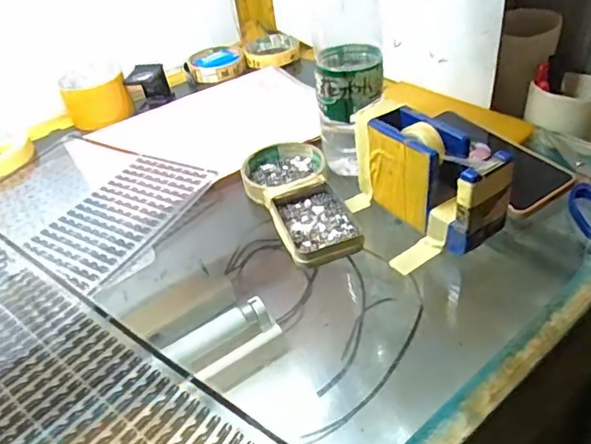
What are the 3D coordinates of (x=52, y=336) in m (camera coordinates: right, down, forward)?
(-0.183, 0.086, 0.392)

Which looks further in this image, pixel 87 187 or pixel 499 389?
pixel 87 187

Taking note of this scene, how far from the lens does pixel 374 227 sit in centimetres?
62.8

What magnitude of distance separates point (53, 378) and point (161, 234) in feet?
0.51

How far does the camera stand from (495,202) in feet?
1.24

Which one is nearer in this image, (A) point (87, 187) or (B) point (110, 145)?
(A) point (87, 187)

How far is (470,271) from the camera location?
0.61 meters

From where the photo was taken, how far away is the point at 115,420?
32.9 cm

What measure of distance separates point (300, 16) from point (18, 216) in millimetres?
487

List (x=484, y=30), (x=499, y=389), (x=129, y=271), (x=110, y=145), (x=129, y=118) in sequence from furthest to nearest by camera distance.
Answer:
(x=129, y=118)
(x=110, y=145)
(x=484, y=30)
(x=129, y=271)
(x=499, y=389)

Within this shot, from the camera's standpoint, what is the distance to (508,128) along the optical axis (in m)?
0.55

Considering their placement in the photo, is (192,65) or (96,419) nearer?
(96,419)

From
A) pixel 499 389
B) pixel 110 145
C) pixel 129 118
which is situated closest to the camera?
pixel 499 389

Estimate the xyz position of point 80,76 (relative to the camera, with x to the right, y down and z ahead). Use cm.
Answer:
(-28.5, -19.4, 69.1)

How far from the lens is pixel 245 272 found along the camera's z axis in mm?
669

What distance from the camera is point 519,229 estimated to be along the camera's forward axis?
63.5 cm

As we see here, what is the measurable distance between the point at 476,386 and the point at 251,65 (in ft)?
1.90

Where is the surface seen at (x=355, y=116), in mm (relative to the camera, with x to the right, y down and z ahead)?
(54, -94, 452)

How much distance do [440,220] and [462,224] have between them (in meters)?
0.03

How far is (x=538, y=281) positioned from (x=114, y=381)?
0.50 meters

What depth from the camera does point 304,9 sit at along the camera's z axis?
0.76 metres

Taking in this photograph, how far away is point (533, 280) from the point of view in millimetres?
622

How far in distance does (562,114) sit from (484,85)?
0.09 m
